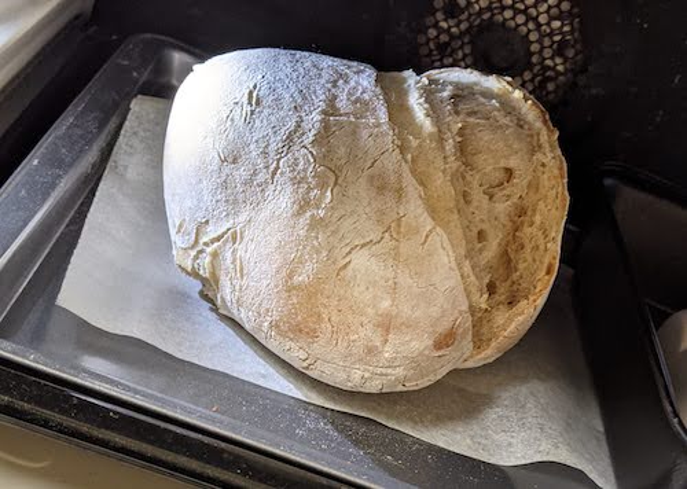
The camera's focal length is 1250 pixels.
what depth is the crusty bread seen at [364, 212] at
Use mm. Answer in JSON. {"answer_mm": 690}
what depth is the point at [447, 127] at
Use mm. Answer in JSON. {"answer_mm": 727}
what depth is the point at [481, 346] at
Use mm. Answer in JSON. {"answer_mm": 728}
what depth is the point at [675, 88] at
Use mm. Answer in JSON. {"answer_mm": 793}
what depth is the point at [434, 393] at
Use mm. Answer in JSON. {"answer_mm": 747}
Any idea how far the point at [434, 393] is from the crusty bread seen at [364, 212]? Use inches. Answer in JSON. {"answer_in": 5.0}
